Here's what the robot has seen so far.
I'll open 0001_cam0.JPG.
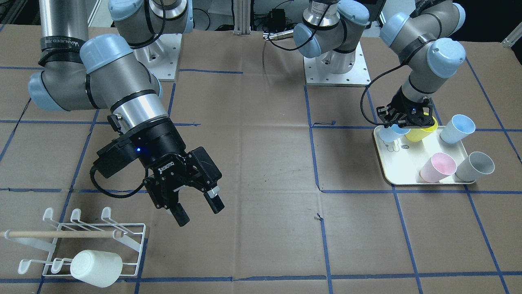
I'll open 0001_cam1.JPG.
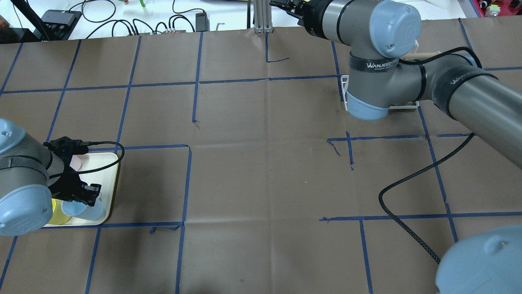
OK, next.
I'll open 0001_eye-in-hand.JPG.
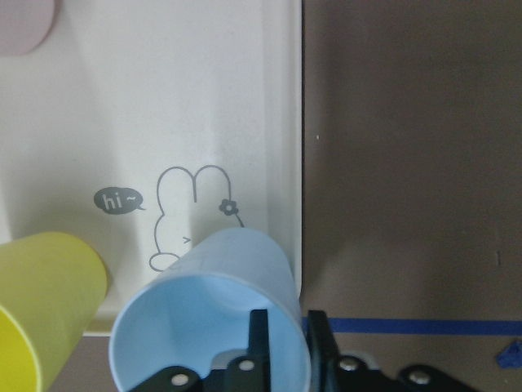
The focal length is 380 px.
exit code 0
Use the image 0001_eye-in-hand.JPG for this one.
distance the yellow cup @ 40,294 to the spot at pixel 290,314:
10.6 cm
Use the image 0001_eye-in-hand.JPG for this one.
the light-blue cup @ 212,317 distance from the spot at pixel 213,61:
13.8 cm
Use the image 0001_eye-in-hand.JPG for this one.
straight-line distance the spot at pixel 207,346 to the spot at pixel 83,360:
10.6 cm
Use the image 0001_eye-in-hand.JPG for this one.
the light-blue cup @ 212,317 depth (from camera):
21.1 cm
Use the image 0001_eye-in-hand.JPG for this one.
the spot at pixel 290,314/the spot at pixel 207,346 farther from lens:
The spot at pixel 207,346
